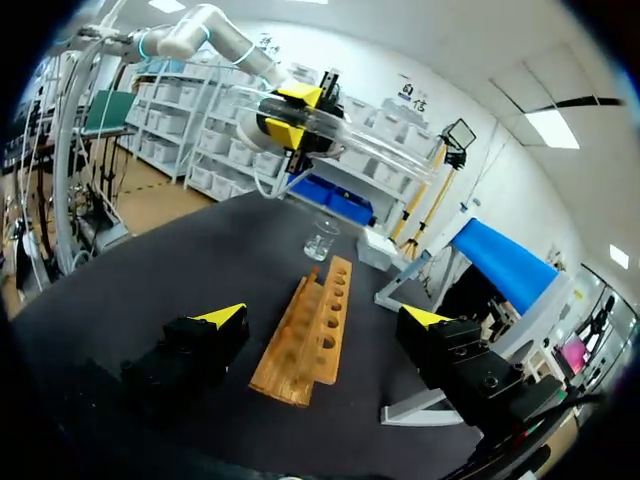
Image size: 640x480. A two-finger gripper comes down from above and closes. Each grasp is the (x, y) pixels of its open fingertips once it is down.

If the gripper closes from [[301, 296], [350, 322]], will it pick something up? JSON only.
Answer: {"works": true}

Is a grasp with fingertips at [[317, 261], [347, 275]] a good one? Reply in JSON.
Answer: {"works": false, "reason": "off_balance"}

